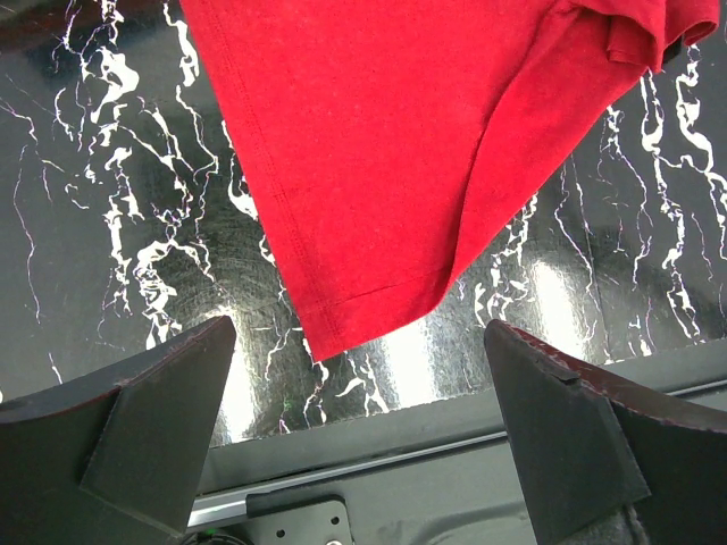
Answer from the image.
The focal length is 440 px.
**Roughly how far is the metal rail at (375, 466) from the surface at (373, 302) in the actual scene? Give it in centimeters. Round it.**
13 centimetres

**Where along the depth axis is the metal rail at (375, 466), counting from the camera? Give it in centimeters. Round it.**
34 centimetres

**How far back from the lens is the surface at (692, 362)? Give it in centimeters. Round it.**
37 centimetres

**From this vantage point, how far off is the surface at (379, 229)? Give it in centimeters. Round it.**
34 centimetres

**i need the depth for the surface at (281, 367)
Give it in centimeters. Round it.**
33 centimetres

**How far away does the surface at (373, 302) sit from the point where this was shot? Give it in centimeters. Round it.**
34 centimetres

